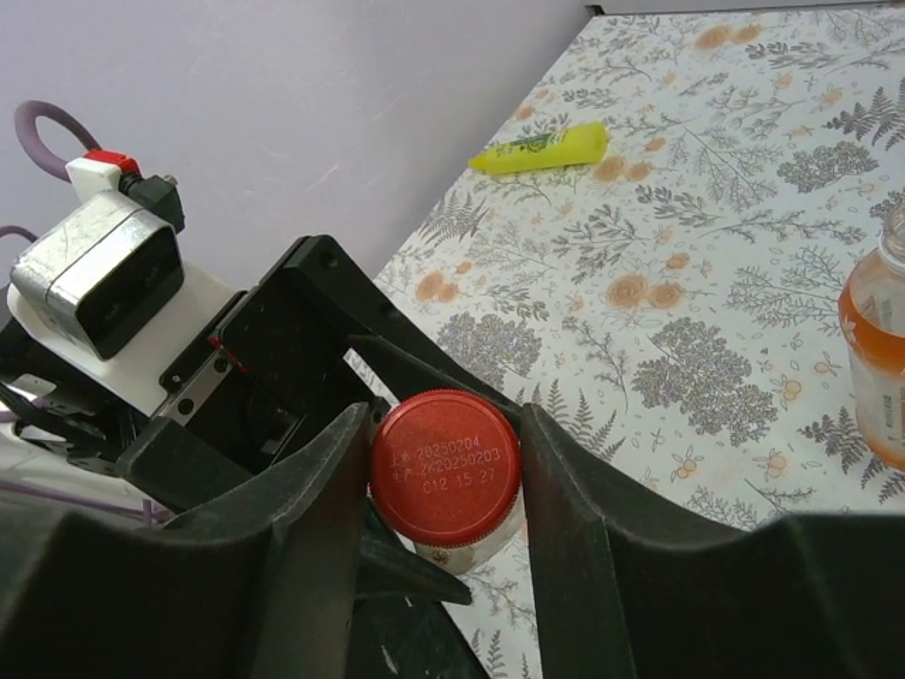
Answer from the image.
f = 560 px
Judging sizes from this photo as if everything were the same distance away, would you underestimate or overestimate the size of the red cap seen at 447,460 relative to the orange bottle seen at 871,303?
=> Overestimate
Moving the red cap seen at 447,460 only sideways to close the gap with the orange bottle seen at 871,303, does it go left or right?
=> Right
Which way would a fan aimed from the red cap seen at 447,460 at the orange bottle seen at 871,303 push the air, left or right as seen by the camera?
=> Right
